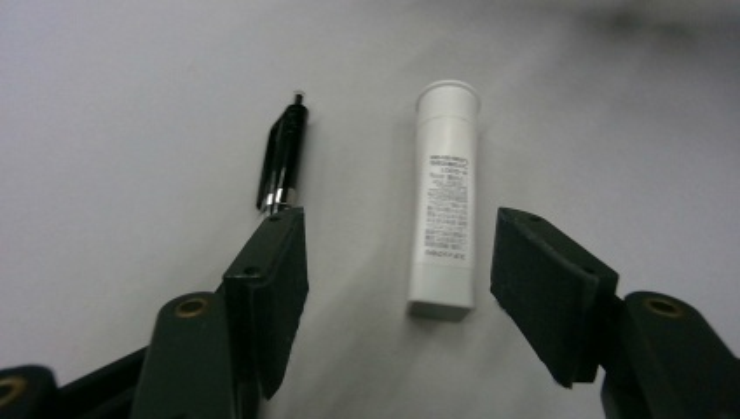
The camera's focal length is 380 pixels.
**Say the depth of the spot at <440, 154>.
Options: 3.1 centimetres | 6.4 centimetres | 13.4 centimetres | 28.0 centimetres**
13.4 centimetres

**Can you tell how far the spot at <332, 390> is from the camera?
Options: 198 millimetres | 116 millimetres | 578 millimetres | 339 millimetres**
116 millimetres

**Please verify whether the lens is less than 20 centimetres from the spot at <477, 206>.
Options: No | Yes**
Yes

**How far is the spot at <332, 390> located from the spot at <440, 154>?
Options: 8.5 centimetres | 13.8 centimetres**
8.5 centimetres

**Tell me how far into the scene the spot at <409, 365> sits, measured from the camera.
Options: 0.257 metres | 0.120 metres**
0.120 metres

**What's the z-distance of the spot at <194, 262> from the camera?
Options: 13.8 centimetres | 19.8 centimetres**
13.8 centimetres

